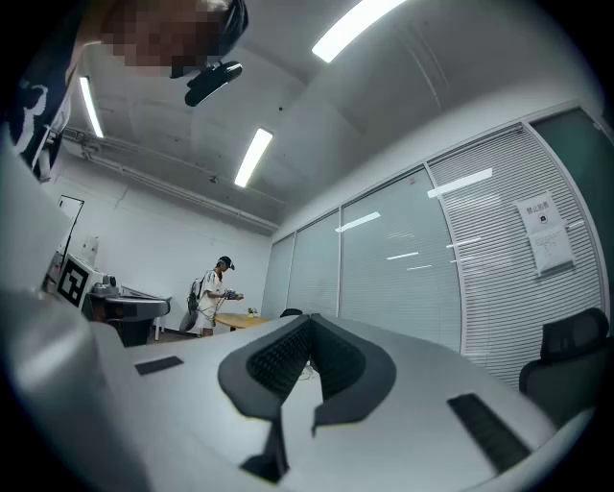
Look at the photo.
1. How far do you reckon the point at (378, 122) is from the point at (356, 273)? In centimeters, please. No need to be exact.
Roughly 225 centimeters.
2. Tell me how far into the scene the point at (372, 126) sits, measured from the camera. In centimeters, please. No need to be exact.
About 180 centimeters from the camera.
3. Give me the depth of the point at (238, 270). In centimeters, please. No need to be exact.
Somewhere near 308 centimeters.
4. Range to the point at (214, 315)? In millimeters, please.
The camera is 1787 millimeters from the point at (214, 315).
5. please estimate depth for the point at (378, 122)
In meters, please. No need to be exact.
About 1.71 meters.
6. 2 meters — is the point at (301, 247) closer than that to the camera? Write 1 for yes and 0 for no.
0
